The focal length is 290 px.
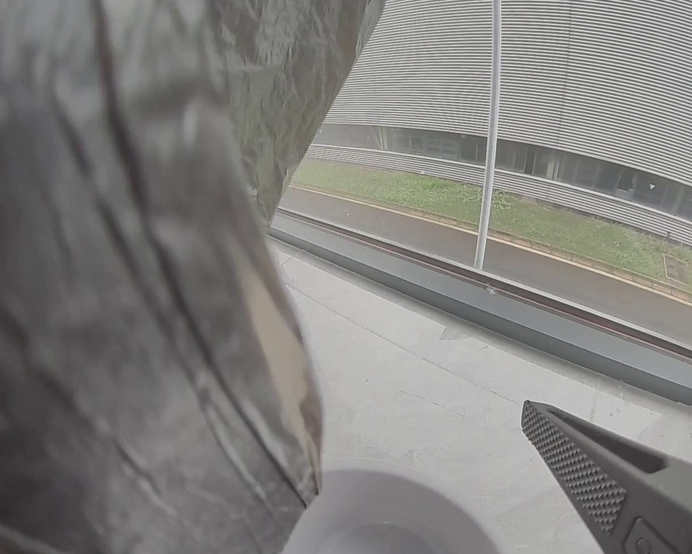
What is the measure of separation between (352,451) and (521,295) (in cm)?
41.2

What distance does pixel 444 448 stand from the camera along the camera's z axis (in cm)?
38.2

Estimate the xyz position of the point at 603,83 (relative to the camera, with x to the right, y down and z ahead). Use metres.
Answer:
(0.333, -0.254, 0.241)

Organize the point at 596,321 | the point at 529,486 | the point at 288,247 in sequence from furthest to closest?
the point at 288,247 > the point at 596,321 > the point at 529,486

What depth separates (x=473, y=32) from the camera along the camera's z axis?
0.316 m

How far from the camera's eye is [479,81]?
1.166 feet

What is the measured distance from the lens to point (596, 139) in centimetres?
28.9

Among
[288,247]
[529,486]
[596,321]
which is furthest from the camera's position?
[288,247]

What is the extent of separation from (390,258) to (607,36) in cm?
57.1

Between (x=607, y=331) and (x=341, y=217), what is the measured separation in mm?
656

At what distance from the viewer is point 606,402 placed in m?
0.343

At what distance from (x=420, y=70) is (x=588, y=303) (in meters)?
0.520

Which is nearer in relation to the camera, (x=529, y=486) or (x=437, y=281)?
(x=529, y=486)

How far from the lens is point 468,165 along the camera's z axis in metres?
0.452

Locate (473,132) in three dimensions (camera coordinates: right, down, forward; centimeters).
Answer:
(20.6, -23.6, 41.2)

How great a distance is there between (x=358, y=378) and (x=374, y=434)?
0.342 feet

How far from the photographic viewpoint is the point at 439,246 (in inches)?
23.43

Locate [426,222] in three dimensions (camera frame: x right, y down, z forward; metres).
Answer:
(0.167, -0.114, 0.583)

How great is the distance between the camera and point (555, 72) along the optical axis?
0.903 ft

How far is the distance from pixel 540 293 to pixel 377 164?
0.424 m

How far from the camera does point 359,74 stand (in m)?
0.479

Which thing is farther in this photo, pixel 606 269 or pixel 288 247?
pixel 288 247
